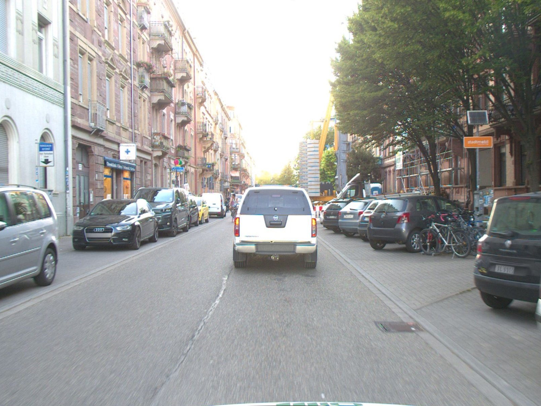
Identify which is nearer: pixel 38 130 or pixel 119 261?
pixel 119 261

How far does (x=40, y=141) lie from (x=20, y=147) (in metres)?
0.68

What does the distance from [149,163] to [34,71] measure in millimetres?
16475

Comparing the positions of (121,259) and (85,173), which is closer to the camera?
(121,259)

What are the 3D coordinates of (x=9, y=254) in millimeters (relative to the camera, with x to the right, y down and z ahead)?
(-3765, 715, 8052)

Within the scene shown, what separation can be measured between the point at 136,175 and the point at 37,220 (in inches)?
896

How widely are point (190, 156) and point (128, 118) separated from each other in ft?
57.4

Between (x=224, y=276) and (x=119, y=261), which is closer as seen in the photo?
(x=224, y=276)

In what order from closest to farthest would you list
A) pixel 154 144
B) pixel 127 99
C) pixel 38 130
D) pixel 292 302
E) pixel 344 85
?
pixel 292 302, pixel 38 130, pixel 344 85, pixel 127 99, pixel 154 144

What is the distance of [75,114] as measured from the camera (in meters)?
21.7

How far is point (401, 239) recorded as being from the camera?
1497cm

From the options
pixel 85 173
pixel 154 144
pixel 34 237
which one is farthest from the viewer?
pixel 154 144

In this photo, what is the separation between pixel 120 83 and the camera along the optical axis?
28.8 metres

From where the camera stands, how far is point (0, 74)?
16.1 metres

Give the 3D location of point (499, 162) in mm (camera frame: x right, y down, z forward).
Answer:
(12355, -2090, 28956)

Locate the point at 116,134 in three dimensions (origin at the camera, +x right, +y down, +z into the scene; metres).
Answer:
(-7.72, -3.26, 27.71)

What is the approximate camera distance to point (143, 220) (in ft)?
54.7

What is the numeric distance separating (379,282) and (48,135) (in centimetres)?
1441

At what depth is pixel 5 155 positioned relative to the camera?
17.0 m

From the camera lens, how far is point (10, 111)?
1665 centimetres

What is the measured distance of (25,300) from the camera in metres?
8.08

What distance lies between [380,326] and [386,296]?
2.04m

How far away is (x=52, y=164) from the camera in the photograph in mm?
17896
